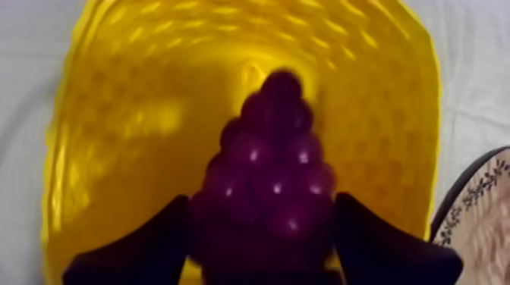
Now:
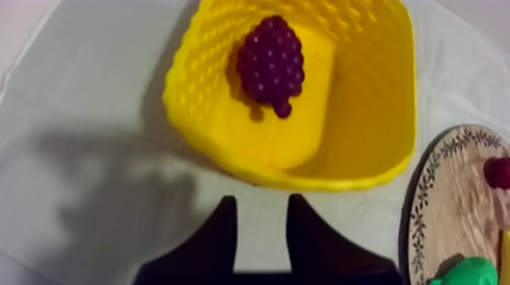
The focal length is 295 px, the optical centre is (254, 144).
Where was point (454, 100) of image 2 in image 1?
[486, 115]
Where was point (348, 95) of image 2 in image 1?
[335, 155]
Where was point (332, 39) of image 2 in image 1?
[309, 63]
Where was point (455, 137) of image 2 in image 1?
[484, 176]
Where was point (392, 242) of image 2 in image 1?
out of view
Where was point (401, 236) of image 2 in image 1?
out of view
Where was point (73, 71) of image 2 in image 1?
out of view
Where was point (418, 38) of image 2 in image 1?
[439, 26]
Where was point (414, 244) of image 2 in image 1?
out of view
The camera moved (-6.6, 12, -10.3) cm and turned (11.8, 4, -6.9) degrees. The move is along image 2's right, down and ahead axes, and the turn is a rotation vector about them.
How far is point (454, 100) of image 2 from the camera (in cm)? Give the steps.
Match in image 1: (486, 115)
Lens distortion: too large to triangulate
Depth by eye ~ 37.4 cm
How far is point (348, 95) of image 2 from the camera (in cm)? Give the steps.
Match in image 1: (335, 155)
Lens distortion: small
Without the rotation = (335, 155) rotated by (-11.8, -4, 6.9) degrees = (310, 225)
Disparity in y = 225 - 95 = 130 px
Pixels from centre = 225 - 144 = 81 px
Depth = (focal length * move down - pixels from centre * move ahead) / disparity = (295 * 12 - 81 * (-10.3)) / 130 = (3540 - (-834.3)) / 130 = 4374.3 / 130 = 33.6 cm
